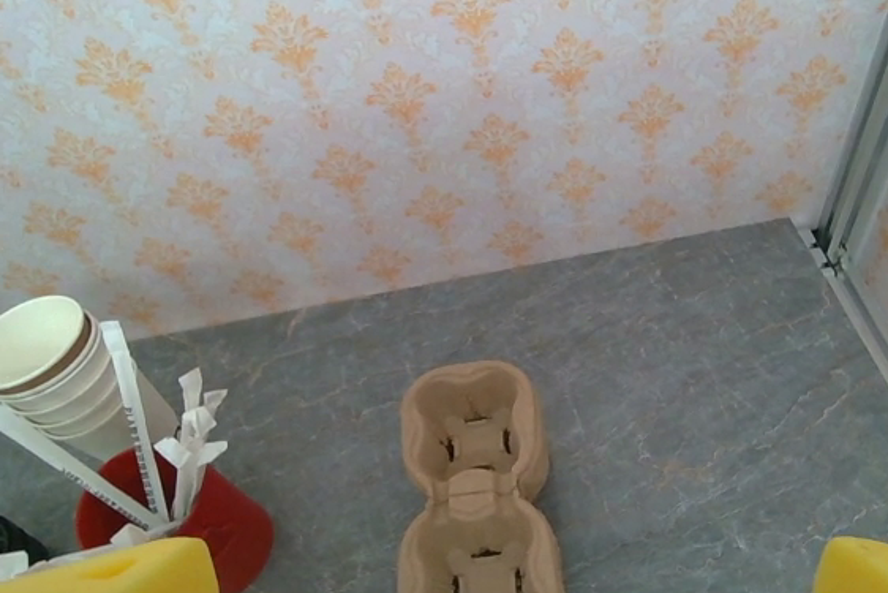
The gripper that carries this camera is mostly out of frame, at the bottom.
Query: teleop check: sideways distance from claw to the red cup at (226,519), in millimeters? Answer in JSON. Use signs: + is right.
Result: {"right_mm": -216}
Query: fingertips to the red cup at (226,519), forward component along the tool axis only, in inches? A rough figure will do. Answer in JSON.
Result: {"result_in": 11}
